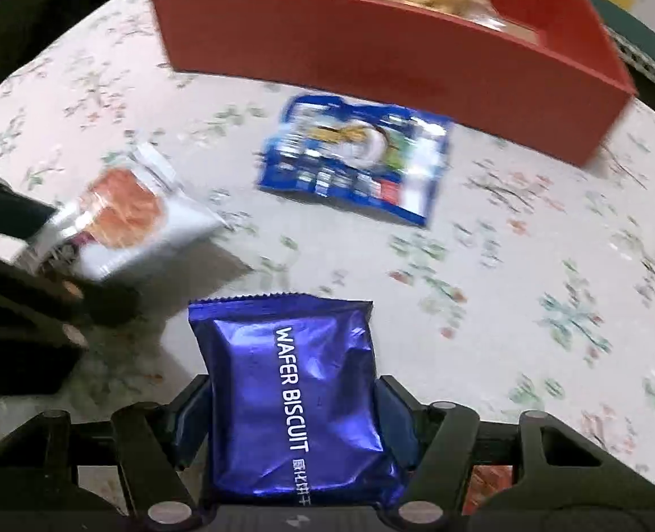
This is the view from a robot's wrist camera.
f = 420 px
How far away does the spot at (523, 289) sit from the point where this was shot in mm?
196 millimeters
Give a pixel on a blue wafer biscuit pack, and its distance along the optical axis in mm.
(293, 400), 129 millimeters
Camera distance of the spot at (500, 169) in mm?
229 millimeters
